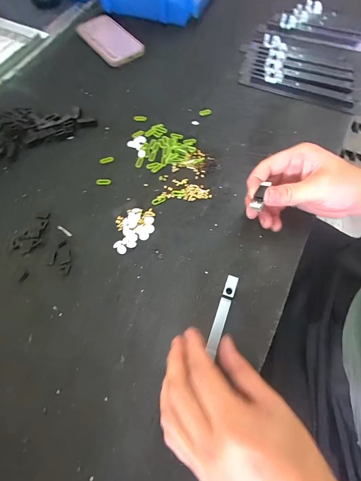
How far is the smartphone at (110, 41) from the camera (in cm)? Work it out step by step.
Opposite edges: (90, 19), (132, 61)
Real span across the line of sight: about 11.9 cm
Apparent span = sqrt((132 - 90)^2 + (61 - 19)^2) = 59 px
Focal length: about 240 px
Distance from the camera = focal length * real span / apparent span = 240 * 11.9 / 59 = 48.4 cm
